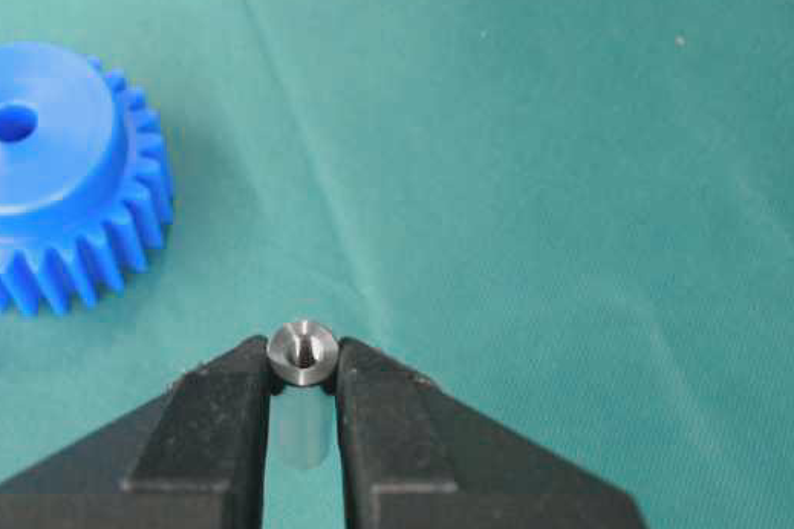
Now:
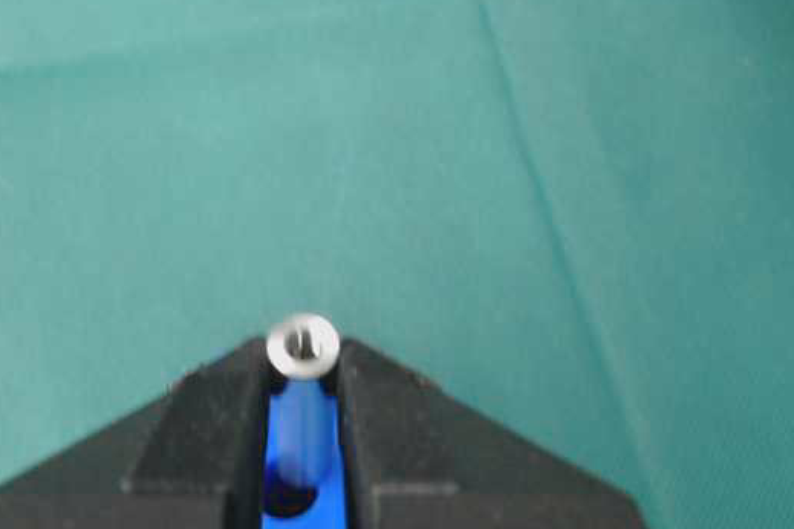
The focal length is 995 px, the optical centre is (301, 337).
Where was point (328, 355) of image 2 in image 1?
moved
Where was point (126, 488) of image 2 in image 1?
on the gripper
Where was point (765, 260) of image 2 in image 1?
out of view
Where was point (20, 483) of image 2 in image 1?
on the gripper
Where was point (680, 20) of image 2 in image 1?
out of view
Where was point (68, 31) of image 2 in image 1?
out of view
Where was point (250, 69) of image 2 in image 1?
out of view
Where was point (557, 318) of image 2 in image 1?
[244, 44]
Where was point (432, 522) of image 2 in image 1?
on the gripper
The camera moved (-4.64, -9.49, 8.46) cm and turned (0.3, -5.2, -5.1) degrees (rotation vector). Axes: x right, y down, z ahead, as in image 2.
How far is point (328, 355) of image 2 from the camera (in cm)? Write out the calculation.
In image 1: it moved, so can't triangulate
Depth ~ 14.1 cm
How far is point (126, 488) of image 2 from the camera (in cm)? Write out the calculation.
In image 1: it moves with the camera, so can't triangulate
Depth ~ 9.7 cm
